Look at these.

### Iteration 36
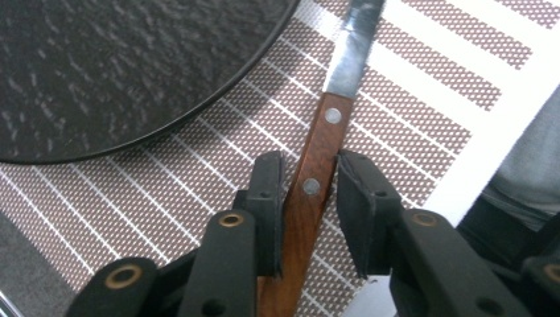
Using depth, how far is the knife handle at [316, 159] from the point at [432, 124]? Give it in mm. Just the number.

54

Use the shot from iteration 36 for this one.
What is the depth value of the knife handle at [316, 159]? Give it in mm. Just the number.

94


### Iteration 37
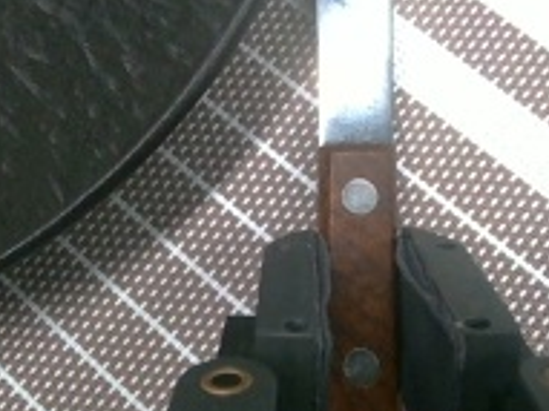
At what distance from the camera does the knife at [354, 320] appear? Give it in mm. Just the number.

90

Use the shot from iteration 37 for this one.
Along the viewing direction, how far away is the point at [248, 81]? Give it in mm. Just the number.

121


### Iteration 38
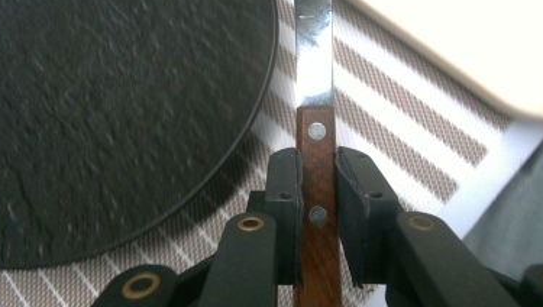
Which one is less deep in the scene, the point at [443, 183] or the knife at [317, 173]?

knife at [317, 173]

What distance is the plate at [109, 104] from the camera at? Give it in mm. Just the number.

157

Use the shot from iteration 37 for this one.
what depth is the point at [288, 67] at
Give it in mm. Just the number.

120

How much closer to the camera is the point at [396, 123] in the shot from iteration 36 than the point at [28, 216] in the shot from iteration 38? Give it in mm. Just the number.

23

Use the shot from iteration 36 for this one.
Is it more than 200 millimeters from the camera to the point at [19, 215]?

No

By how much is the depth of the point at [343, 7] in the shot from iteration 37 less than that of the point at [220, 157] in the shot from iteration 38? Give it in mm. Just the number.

29

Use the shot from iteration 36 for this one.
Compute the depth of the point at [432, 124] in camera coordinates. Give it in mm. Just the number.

113

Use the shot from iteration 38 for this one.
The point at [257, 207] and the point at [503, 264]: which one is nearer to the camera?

point at [257, 207]

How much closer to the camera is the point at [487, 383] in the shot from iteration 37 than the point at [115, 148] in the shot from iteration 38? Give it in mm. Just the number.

78

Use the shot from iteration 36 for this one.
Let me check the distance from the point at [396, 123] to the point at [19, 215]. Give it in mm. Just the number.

166

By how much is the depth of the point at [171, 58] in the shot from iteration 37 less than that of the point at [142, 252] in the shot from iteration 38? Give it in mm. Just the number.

44

